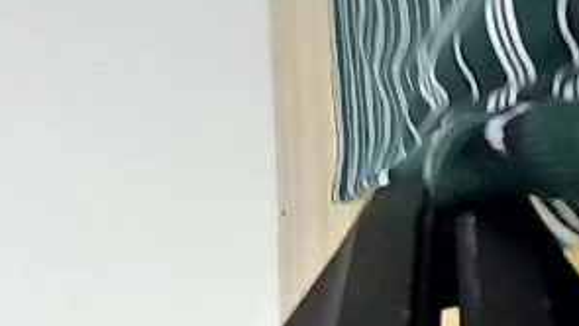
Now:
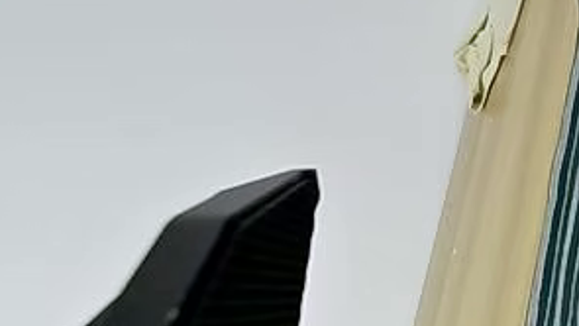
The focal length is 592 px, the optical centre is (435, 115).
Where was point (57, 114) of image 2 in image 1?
out of view
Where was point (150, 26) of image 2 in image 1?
out of view
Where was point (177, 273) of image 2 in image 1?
on the gripper
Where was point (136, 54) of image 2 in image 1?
out of view
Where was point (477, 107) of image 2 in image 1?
out of view
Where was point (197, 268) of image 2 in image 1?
on the gripper
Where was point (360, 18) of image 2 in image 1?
out of view
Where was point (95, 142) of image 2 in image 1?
out of view
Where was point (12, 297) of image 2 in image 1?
out of view
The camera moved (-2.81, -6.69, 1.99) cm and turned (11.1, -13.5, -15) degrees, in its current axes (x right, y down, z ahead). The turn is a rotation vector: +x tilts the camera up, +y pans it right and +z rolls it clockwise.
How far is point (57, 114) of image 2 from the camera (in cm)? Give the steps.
In image 1: out of view, so can't triangulate
Depth ≈ 63.8 cm
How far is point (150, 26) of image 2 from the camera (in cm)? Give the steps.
In image 1: out of view, so can't triangulate
Depth ≈ 67.5 cm
